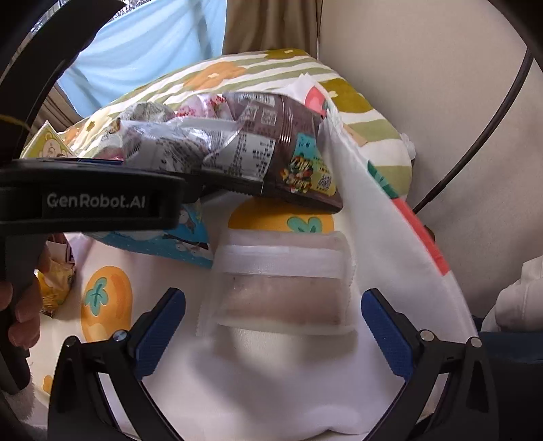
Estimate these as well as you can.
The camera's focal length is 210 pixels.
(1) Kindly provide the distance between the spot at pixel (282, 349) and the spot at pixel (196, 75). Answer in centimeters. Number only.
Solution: 107.1
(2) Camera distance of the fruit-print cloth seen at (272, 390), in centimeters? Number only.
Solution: 11.0
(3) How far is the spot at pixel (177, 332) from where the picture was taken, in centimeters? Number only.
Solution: 13.7
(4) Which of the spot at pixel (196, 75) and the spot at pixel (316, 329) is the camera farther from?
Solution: spot at pixel (196, 75)
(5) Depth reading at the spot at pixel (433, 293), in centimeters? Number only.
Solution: 8.1
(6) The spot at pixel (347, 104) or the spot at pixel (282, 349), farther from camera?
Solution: spot at pixel (347, 104)
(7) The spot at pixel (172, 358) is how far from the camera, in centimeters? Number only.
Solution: 12.7
